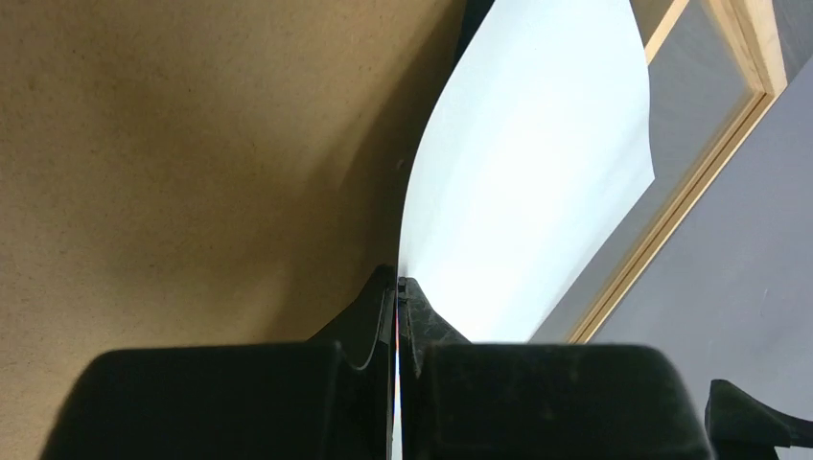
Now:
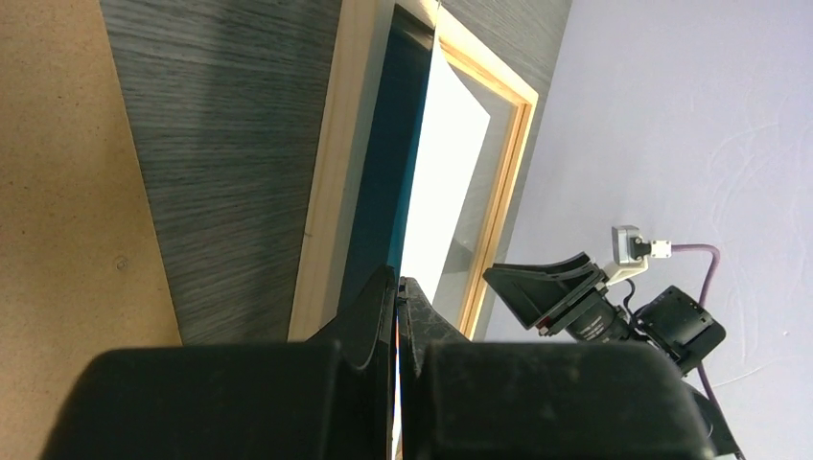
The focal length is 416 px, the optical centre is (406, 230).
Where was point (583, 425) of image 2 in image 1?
on the gripper
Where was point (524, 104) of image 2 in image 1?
[762, 94]
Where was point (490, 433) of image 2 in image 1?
on the gripper
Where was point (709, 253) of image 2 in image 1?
out of view
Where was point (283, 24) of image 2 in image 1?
out of view
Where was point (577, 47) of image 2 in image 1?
out of view
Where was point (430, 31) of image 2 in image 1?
out of view
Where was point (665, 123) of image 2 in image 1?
out of view
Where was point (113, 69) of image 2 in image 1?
out of view
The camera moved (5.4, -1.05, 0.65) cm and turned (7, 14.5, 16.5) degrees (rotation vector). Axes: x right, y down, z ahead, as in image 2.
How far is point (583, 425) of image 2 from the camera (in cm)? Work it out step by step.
Same point in image 1: it moves with the camera, so can't triangulate
Depth by eye ≈ 3.0 cm
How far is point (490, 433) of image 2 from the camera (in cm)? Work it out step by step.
Same point in image 1: it moves with the camera, so can't triangulate
Depth by eye ≈ 3.0 cm
